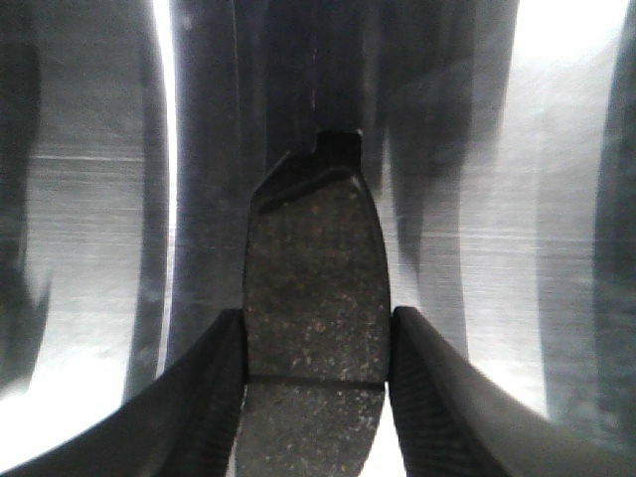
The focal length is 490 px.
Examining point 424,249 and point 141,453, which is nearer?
point 141,453

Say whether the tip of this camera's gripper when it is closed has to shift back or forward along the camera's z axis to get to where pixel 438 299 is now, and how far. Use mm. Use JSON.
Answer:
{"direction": "forward", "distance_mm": 36}

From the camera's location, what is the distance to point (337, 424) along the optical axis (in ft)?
0.37

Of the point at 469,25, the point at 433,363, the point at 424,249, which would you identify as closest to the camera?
the point at 433,363

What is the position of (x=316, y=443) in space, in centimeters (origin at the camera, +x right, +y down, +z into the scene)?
(0.0, 5.2, 11.6)

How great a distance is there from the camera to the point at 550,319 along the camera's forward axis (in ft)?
0.52

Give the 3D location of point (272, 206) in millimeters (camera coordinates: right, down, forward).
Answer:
(-10, -3, 105)

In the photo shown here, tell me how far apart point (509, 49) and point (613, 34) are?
0.03 metres

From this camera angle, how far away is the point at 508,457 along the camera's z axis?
0.06 meters

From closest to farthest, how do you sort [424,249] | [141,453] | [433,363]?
[141,453] → [433,363] → [424,249]

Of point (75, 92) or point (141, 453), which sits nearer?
point (141, 453)

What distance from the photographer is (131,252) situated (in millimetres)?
158

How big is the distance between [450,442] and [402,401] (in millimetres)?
30

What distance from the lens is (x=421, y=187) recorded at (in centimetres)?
14.4

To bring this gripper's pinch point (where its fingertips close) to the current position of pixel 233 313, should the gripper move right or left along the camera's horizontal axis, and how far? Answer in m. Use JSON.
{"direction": "left", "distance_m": 0.019}

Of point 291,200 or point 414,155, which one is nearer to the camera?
point 291,200

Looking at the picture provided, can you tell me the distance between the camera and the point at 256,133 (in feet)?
0.47

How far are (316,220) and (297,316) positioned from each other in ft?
0.07

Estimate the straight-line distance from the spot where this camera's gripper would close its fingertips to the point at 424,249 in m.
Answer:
0.05

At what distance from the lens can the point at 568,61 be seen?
13.2 cm

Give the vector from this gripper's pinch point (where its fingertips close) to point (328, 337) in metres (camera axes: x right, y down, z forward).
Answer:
(0.002, -0.005, -0.013)

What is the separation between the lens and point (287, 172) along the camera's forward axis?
0.11 meters

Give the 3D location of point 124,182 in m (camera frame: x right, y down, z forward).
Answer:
(-0.059, -0.012, 0.151)

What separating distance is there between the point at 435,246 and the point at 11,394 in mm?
156

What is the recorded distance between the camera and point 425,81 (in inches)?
5.32

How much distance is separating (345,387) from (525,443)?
49mm

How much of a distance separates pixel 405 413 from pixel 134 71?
0.11m
